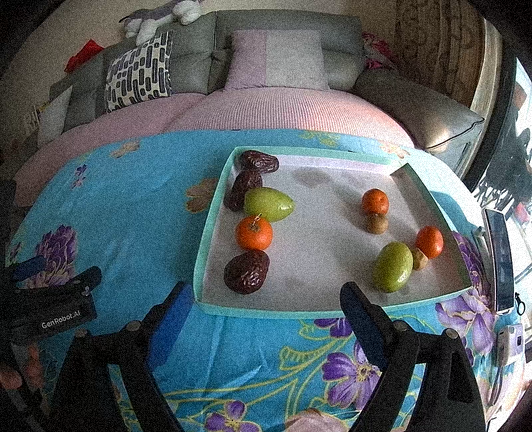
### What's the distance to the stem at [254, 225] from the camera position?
Roughly 18.8 centimeters.

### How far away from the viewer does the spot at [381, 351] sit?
Somewhere near 6.0 centimeters.

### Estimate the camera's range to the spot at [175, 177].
29.4 centimeters.

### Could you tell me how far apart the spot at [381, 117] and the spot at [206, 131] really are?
I'd say 50.3 centimeters.

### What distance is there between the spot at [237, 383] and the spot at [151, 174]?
Approximately 32.6 centimeters.

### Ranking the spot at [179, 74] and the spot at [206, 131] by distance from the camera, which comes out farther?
the spot at [179, 74]

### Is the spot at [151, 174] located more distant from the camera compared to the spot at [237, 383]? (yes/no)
Yes

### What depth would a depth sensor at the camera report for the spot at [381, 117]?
Depth: 47.7 centimeters.

